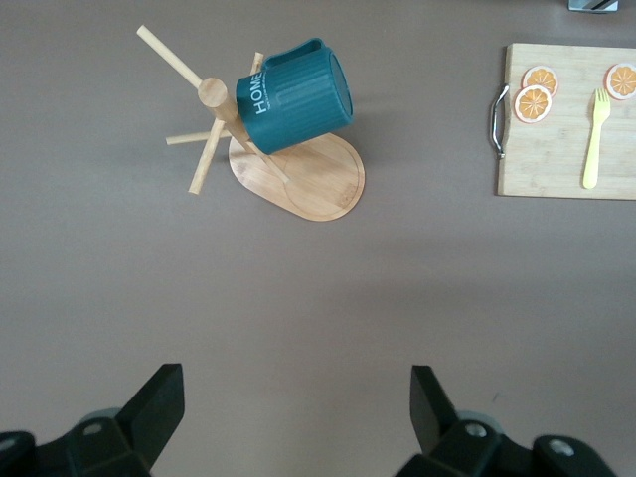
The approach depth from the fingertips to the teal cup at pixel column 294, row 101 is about 21.2 cm.
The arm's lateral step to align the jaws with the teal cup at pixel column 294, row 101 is 1.5 cm to the left.
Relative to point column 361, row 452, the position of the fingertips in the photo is higher.
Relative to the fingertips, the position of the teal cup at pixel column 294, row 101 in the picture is higher.
